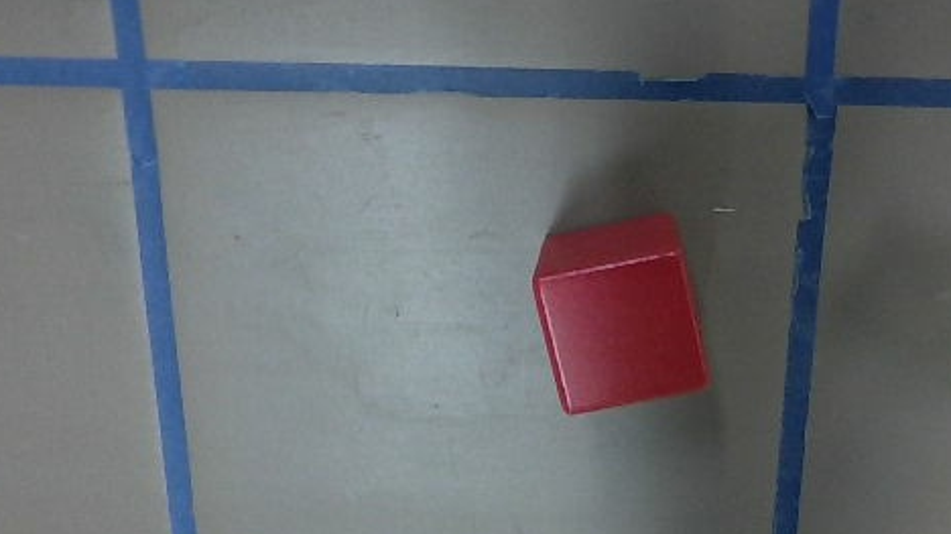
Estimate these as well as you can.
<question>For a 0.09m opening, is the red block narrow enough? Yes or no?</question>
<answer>yes</answer>
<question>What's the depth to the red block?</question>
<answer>0.294m</answer>
